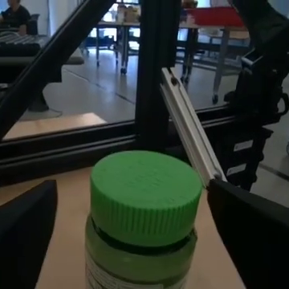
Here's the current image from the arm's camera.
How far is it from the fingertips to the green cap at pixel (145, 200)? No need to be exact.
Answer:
~25 millimeters
